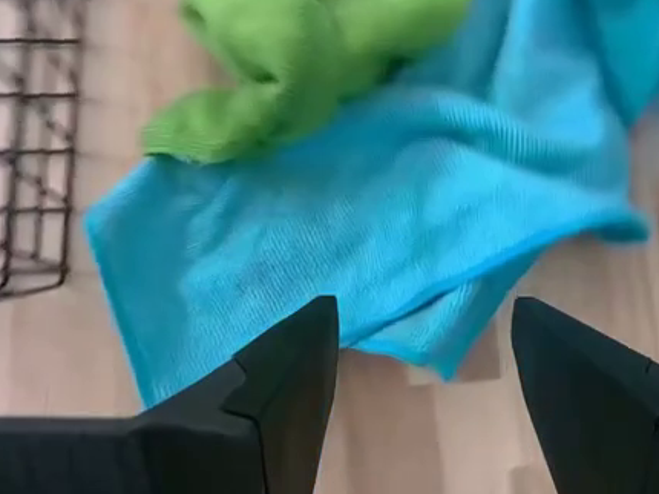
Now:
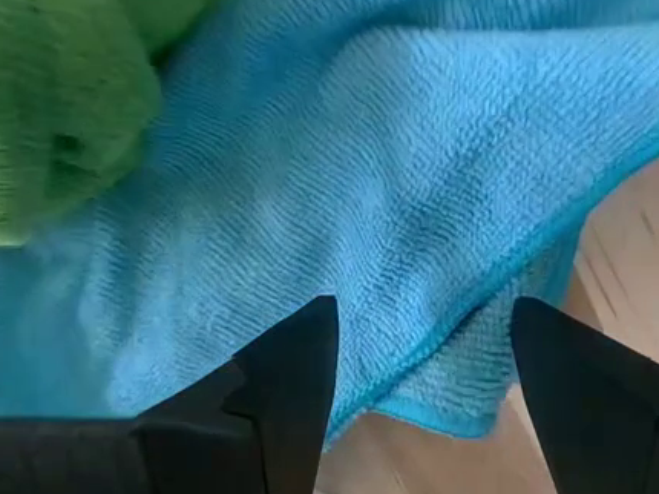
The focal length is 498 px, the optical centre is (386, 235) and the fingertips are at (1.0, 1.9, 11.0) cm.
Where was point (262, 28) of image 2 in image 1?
[383, 111]
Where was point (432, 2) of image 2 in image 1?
[473, 135]
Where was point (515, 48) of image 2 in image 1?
[504, 171]
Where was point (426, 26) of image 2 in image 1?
[466, 145]
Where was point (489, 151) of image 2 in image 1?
[474, 214]
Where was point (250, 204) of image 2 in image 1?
[333, 199]
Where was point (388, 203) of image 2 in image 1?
[410, 225]
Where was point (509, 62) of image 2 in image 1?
[499, 176]
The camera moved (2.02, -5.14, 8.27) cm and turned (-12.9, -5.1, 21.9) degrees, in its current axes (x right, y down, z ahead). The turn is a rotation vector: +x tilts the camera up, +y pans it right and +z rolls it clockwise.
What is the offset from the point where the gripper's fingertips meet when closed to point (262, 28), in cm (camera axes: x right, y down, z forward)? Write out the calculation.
Same point in image 1: (383, 111)
Lens distortion: small
Without the rotation = (383, 111) rotated by (12.9, 5.1, -21.9) degrees = (356, -12)
Shift in x = 356 − 262 = 94 px
Pixels from centre = 356 − 386 = -30 px
Depth = (focal length × move right − pixels from centre × move ahead) ÷ shift = (498 × 2.02 − (-30) × 8.27) ÷ 94 = (1005.96 − (-248.1)) ÷ 94 = 1254.06 ÷ 94 = 13.3 cm
Right of the camera = (x − centre x) × depth ÷ focal length = (262 − 386) × 13.3 ÷ 498 = -3.3 cm
Down from the camera = (y − centre y) × depth ÷ focal length = (28 − 235) × 13.3 ÷ 498 = -5.5 cm
From the fingertips = (right, down, depth) − fingertips = (-3.3, -5.5, 13.3) − (1.0, 1.9, 11.0) = (-4.3, -7.4, 2.3) cm
Between the fingers? no
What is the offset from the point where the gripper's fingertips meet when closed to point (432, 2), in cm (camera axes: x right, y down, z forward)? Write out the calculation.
Same point in image 1: (473, 135)
Lens distortion: small
Without the rotation = (473, 135) rotated by (12.9, 5.1, -21.9) degrees = (457, -27)
Shift in y = -27 − 2 = -29 px
Pixels from centre = -27 − 235 = -262 px
Depth = (focal length × move down − pixels from centre × move ahead) ÷ shift = (498 × (-5.14) − (-262) × 8.27) ÷ (-29) = (-2559.72 − (-2166.74)) ÷ (-29) = -392.98 ÷ (-29) = 13.6 cm
Right of the camera = (x − centre x) × depth ÷ focal length = (432 − 386) × 13.6 ÷ 498 = 1.3 cm
Down from the camera = (y − centre y) × depth ÷ focal length = (2 − 235) × 13.6 ÷ 498 = -6.4 cm
From the fingertips = (right, down, depth) − fingertips = (1.3, -6.4, 13.6) − (1.0, 1.9, 11.0) = (0.3, -8.3, 2.6) cm
Between the fingers? no
